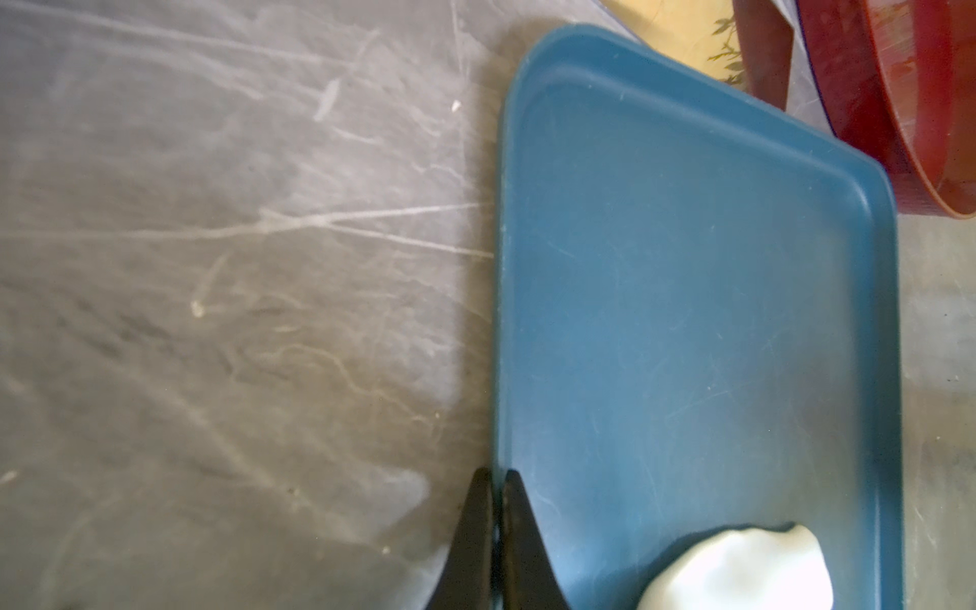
Would a gripper nudging the dough seen at (754, 568) straight to the image's vertical midline push it left or right?
1) left 2) right
Answer:
1)
If every pixel's y were replaced by height minus y, which side would the dough seen at (754, 568) land on, right or left?
1) left 2) right
Answer:
2)
To put the blue tray seen at (696, 390) at the image centre by sliding the object itself, should it move left or right?
1) right 2) left
Answer:
2)
